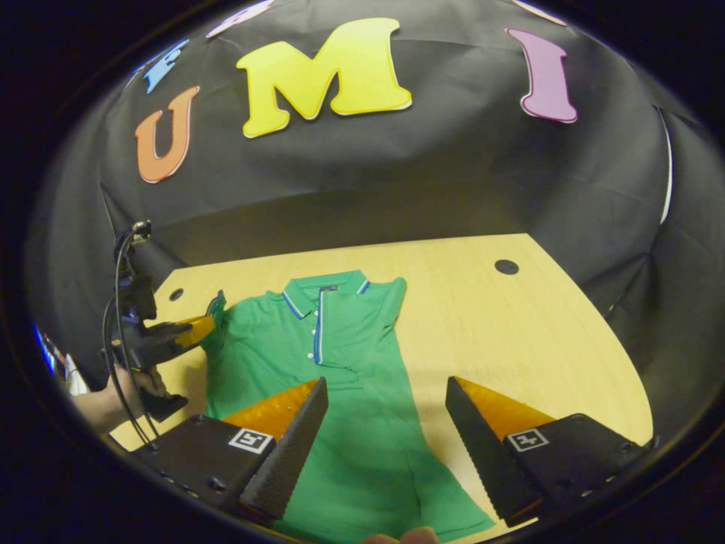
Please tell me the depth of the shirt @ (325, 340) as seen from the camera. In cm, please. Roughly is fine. It's about 36 cm away.
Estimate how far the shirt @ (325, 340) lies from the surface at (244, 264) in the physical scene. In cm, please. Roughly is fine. I get 39 cm.
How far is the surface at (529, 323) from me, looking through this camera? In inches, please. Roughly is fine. 13 in or so.
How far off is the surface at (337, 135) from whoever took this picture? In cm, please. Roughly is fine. Looks like 39 cm.
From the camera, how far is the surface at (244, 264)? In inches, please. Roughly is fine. 24 in, roughly.
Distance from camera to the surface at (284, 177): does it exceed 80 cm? No.
